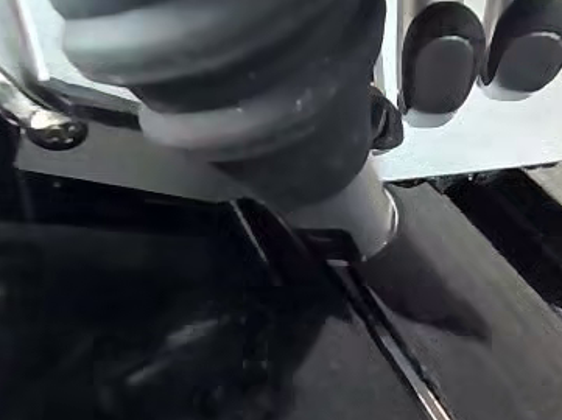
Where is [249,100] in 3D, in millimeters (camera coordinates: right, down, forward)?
(-5, -18, 81)

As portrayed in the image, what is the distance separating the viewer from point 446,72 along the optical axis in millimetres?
124

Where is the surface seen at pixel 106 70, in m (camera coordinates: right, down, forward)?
(-0.028, -0.022, 0.081)

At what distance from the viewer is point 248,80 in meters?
0.077

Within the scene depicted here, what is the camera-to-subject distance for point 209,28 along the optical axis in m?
0.068

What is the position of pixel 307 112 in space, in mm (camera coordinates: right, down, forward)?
(5, -17, 85)

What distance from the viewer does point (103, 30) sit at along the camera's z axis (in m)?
0.074

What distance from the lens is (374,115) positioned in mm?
124

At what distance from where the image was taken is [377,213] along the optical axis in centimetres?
13.8

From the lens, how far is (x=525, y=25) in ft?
0.397

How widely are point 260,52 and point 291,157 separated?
2.9 centimetres

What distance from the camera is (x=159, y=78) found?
77mm

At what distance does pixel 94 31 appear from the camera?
75 mm
